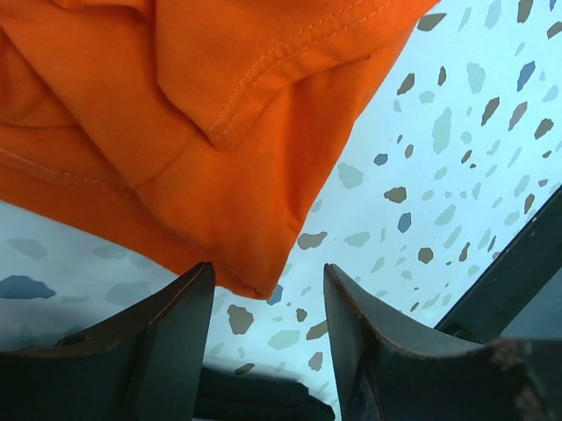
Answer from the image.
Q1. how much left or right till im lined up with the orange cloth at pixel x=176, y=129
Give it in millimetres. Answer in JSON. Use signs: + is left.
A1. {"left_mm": 30}

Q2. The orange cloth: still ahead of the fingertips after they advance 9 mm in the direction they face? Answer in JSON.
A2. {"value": true}

